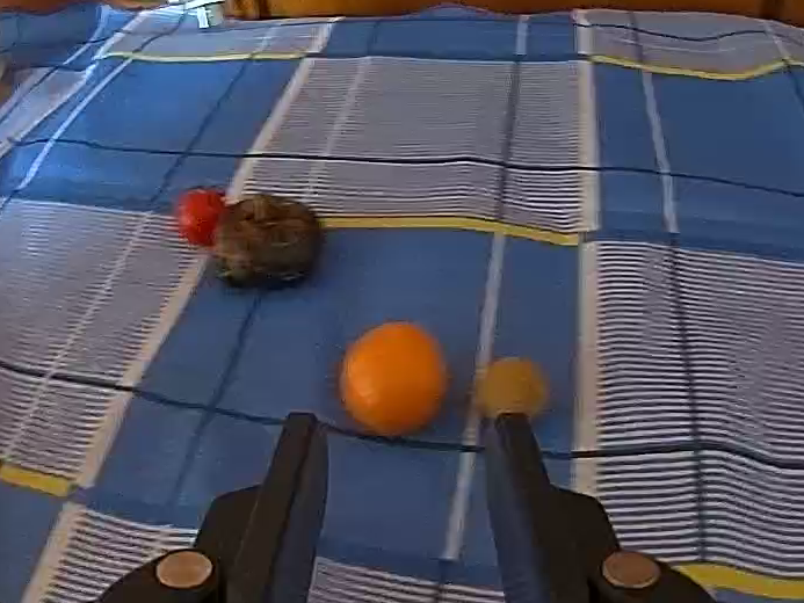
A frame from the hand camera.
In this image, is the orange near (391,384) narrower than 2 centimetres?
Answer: No.
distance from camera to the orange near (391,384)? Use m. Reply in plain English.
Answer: Seen from the camera, the orange near (391,384) lies at a depth of 0.231 metres.
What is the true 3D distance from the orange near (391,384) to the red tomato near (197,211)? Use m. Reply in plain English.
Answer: The straight-line distance between the orange near (391,384) and the red tomato near (197,211) is 0.135 metres.
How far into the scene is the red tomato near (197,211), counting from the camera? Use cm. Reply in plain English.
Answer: The estimated depth of the red tomato near (197,211) from the camera is 31.3 centimetres.
